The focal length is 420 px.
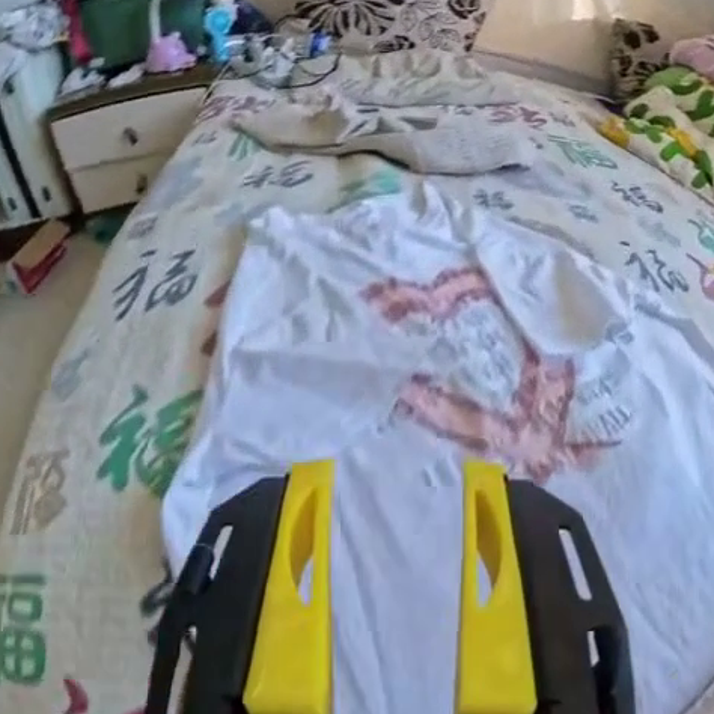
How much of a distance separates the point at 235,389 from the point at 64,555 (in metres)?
0.197

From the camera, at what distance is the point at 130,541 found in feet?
0.885

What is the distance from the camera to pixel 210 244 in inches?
19.99

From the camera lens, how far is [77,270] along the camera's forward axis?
4.008 ft

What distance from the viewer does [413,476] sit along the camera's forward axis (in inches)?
11.80

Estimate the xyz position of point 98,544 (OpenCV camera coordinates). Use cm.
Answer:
(-20.1, 13.1, 26.7)

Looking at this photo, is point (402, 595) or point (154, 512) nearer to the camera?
point (402, 595)

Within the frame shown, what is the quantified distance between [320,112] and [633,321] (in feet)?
2.061

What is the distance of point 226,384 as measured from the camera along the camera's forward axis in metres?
0.361

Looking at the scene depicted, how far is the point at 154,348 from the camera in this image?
1.296 ft

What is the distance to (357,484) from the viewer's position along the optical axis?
0.295 metres

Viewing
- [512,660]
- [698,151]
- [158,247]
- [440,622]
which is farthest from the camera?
[698,151]

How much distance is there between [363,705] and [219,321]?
0.355m

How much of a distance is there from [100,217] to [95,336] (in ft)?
3.772

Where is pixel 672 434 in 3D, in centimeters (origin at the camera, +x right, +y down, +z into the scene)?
(30.1, 6.0, 33.0)

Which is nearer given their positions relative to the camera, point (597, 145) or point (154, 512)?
point (154, 512)

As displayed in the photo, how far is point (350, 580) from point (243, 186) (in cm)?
56.8

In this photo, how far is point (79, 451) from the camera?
0.323 metres

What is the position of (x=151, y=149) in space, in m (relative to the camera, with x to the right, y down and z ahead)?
(-0.605, -0.635, 1.129)

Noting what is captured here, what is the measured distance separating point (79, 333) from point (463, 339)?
0.418m

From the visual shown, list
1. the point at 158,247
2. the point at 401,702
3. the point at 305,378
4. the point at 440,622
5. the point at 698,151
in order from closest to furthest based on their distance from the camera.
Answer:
the point at 401,702, the point at 440,622, the point at 305,378, the point at 158,247, the point at 698,151

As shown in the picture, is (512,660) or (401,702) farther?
(401,702)

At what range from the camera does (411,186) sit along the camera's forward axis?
0.614 metres
